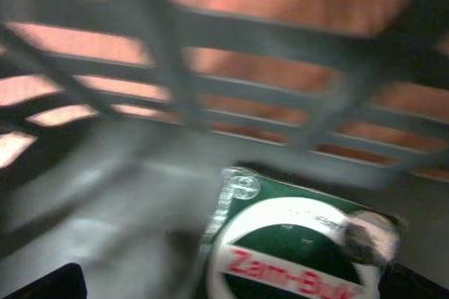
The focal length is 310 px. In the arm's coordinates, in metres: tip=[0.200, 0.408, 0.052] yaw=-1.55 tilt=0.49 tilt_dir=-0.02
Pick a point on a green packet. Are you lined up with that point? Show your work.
Green packet: pixel (298, 247)
Where the gripper would land: (225, 274)
Offset right in the image ≈ 0.024 m
Offset up in the image ≈ 0.009 m
Image right, in the arm's axes = (cos(yaw), sin(yaw)) = (cos(-1.55), sin(-1.55)) = (0.021, -1.000)
Image up, in the arm's axes = (-sin(yaw), cos(yaw)) = (1.000, 0.021)
Move = offset right × image right + offset up × image up = 0.024 × (0.021, -1.000) + 0.009 × (1.000, 0.021) = (0.010, -0.024) m
Goal = tip + move = (0.200, 0.408) + (0.010, -0.024) = (0.210, 0.384) m
Distance to move = √(0.010² + (-0.024)²) = 0.026 m
Lined up (within 0.02 m)? 0.026 ≥ 0.02, so no
